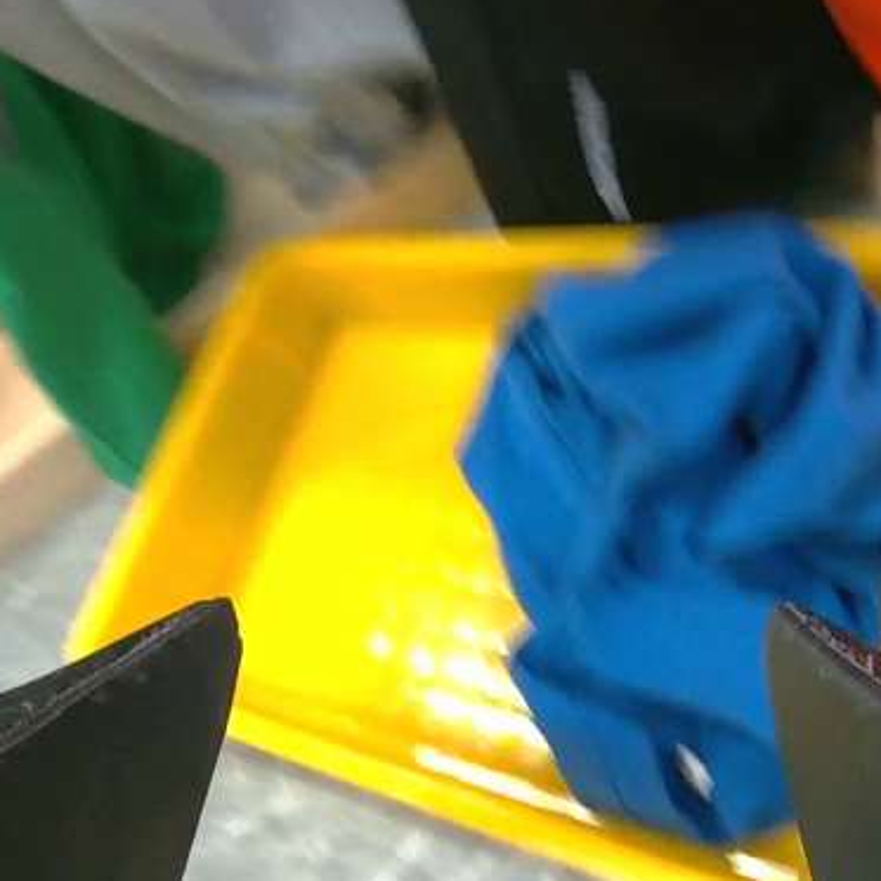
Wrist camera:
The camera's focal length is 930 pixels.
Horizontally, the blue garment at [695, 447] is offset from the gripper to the right.
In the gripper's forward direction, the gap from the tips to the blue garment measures 14 cm.
